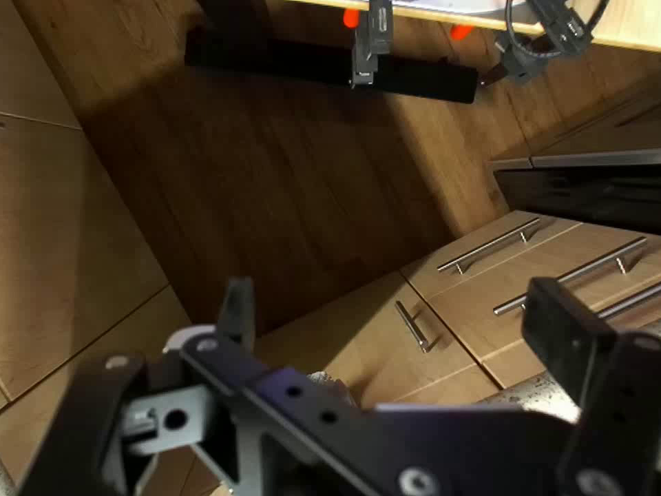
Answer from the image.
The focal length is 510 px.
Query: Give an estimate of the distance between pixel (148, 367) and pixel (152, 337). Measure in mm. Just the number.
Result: 953
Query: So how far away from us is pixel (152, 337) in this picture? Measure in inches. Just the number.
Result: 39.3
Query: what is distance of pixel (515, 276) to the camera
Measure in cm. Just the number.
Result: 81.8
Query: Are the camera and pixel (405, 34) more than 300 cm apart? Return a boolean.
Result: False
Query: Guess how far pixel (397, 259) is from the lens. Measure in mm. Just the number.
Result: 1250
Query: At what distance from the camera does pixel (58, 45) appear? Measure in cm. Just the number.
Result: 115.5
